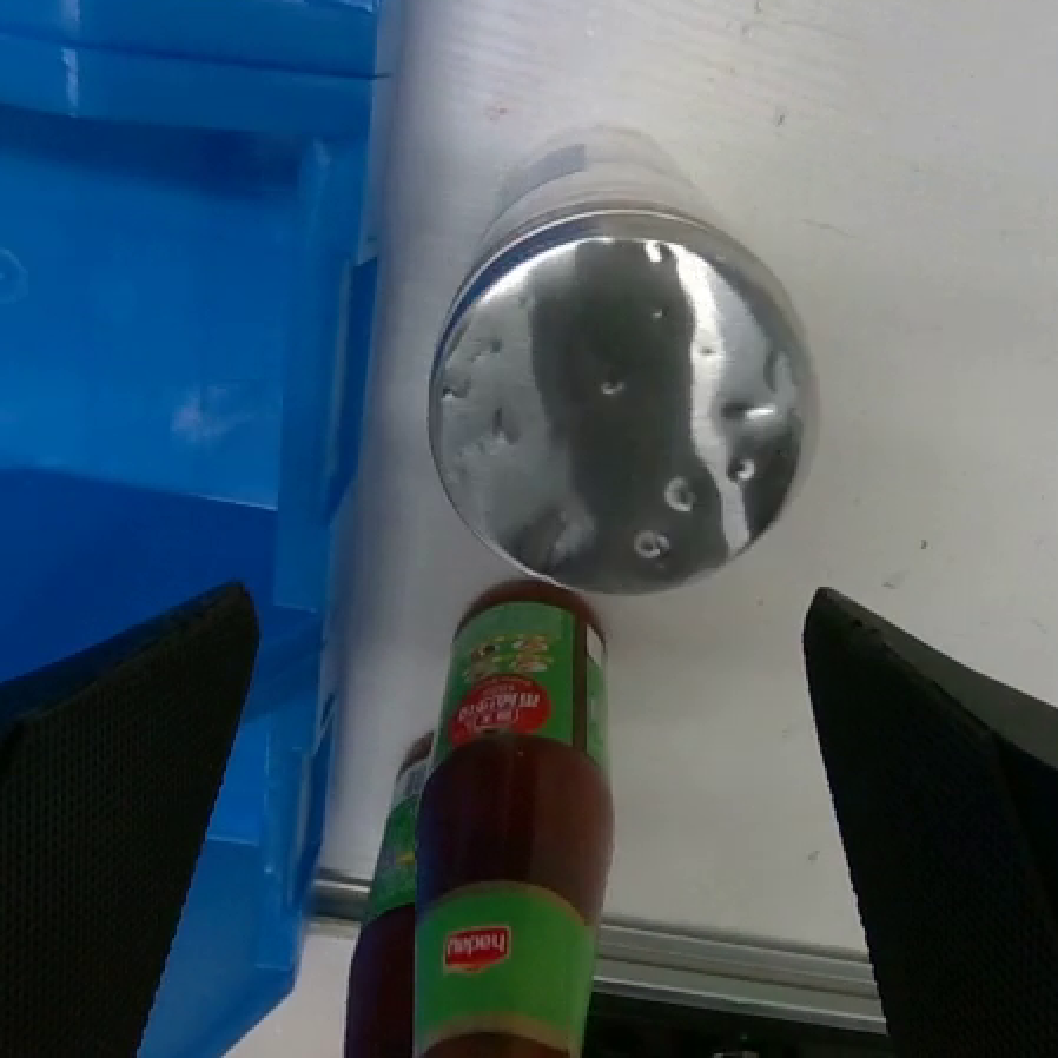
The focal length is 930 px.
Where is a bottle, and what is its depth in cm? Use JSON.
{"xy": [514, 811], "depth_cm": 22.5}
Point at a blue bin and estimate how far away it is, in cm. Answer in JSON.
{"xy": [97, 258], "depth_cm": 26.8}
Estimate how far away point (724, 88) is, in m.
0.249
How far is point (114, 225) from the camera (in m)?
0.263
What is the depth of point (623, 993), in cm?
41.0
